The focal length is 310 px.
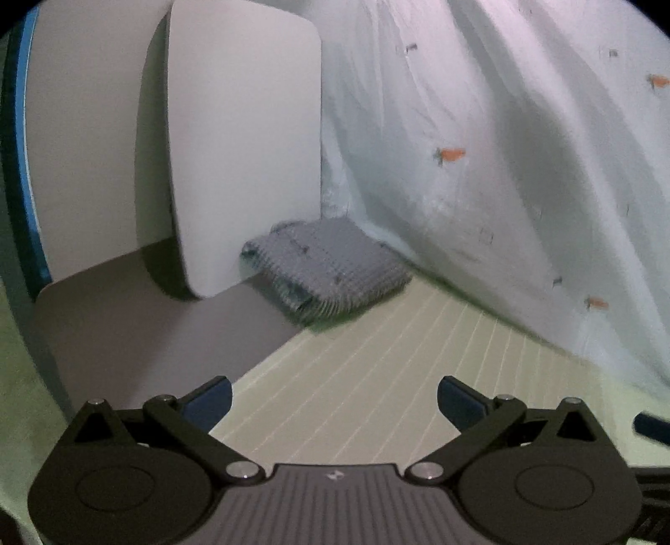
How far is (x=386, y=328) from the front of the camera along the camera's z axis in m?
0.603

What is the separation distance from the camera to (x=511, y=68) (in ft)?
1.310

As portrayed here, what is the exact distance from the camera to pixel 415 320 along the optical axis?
63.3 centimetres

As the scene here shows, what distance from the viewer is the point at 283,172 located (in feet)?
2.084

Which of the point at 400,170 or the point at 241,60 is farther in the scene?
the point at 400,170

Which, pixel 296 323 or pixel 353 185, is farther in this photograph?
pixel 353 185

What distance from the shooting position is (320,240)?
0.647m

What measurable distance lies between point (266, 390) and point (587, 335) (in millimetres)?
693

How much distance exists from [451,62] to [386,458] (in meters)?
0.722

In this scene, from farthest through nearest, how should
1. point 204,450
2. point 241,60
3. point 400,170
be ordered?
point 400,170 > point 241,60 > point 204,450

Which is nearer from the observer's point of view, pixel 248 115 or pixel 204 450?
pixel 204 450

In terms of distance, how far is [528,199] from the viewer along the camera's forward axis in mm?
510

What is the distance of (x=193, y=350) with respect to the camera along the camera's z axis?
48.1 centimetres

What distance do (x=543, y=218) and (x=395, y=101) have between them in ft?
1.286

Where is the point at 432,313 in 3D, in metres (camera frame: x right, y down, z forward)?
(0.211, 0.023, 0.662)

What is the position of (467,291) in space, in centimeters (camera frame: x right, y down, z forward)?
(28.4, -2.4, 63.7)

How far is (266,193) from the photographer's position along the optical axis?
0.619 meters

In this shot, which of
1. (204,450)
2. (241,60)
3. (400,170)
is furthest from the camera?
(400,170)

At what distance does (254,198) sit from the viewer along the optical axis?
601 mm

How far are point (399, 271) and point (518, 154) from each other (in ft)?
1.150

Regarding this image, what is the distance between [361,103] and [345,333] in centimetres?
51.4

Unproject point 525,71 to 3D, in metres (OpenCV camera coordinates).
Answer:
(0.356, -0.433, 0.384)

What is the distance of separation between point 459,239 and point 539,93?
1.161 feet
